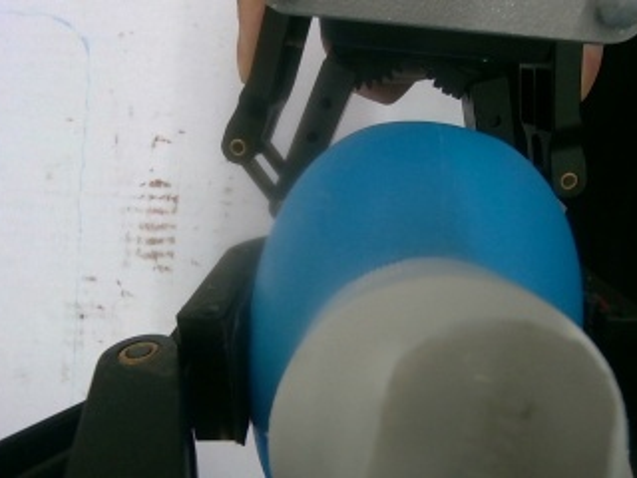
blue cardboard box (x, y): Not visible.
viewer distance to the pale grey cap at column 444, row 389 (m): 0.05
farther of the point at column 80, row 86 and the point at column 454, row 188: point at column 80, row 86
